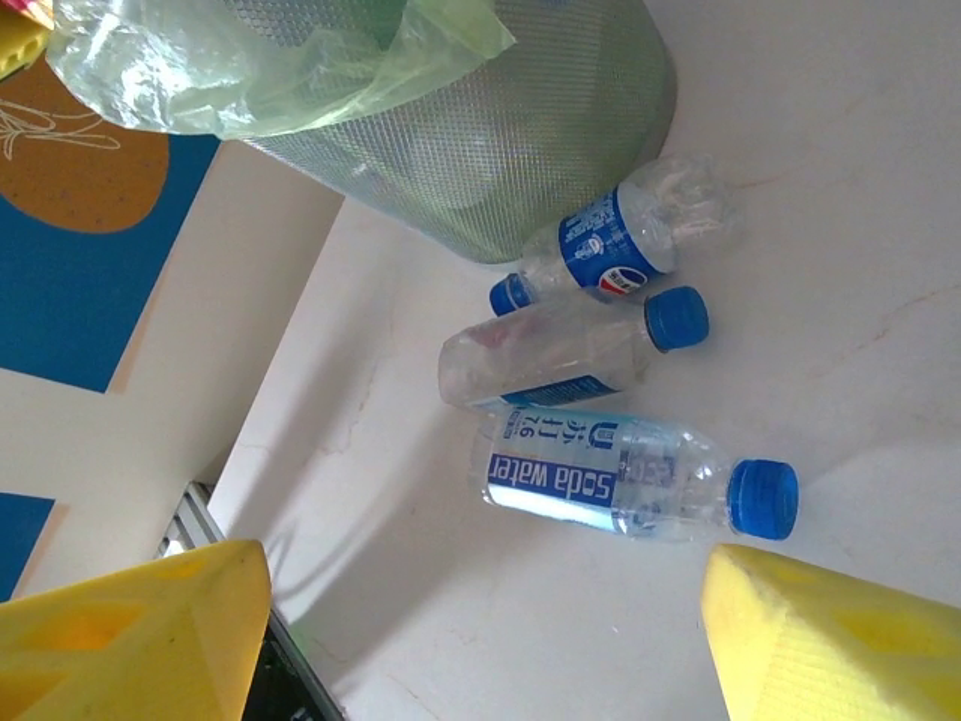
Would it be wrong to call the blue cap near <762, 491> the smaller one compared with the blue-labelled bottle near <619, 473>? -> no
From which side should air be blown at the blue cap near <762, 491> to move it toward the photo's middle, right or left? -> right
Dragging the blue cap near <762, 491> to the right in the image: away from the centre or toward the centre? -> away from the centre
